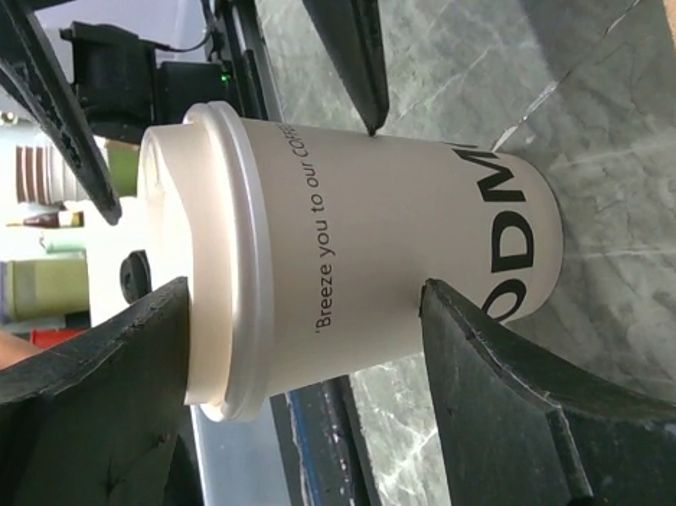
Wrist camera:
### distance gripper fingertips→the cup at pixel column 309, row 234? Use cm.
2.0 centimetres

